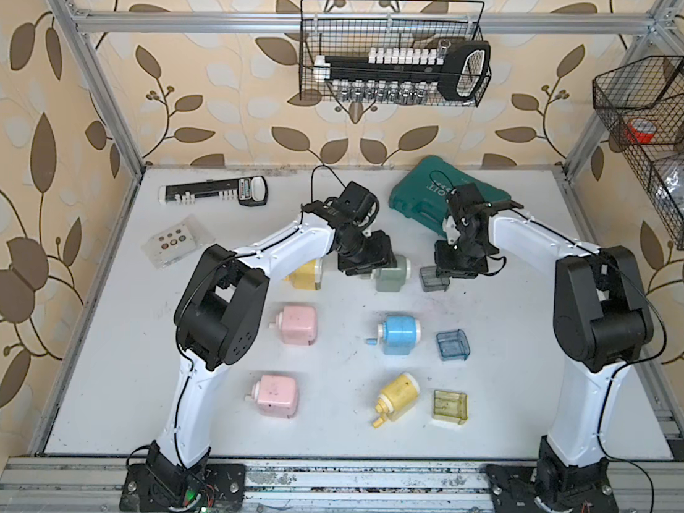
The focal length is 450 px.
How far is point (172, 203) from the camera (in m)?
1.152
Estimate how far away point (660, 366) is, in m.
0.939
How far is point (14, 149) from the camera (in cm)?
79.6
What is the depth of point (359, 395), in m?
0.857
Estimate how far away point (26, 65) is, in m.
0.828
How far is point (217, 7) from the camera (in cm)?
92.1
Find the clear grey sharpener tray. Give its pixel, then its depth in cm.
(430, 283), 100.0 cm
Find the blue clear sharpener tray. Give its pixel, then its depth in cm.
(453, 345), 92.0 cm
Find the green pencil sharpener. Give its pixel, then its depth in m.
(389, 280), 0.956 m
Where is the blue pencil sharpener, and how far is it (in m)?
(396, 334), 0.850 m
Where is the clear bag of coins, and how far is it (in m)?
(189, 235), 1.058 m
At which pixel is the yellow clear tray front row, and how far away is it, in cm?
(447, 406), 84.5 cm
